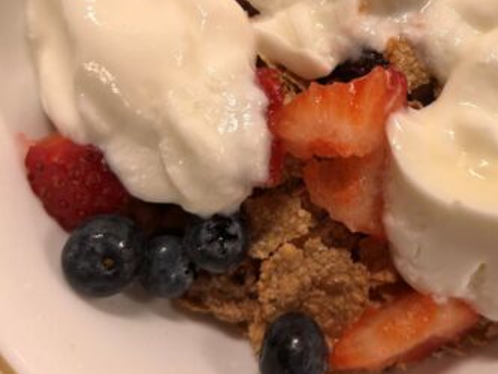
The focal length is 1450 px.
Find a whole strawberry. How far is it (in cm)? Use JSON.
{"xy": [72, 180], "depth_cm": 25.3}
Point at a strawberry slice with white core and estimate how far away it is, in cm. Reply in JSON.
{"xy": [401, 332], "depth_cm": 26.1}
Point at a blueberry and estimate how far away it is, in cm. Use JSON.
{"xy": [292, 355], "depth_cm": 25.1}
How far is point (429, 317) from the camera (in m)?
0.260
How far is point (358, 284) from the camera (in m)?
0.262
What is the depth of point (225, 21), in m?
0.258
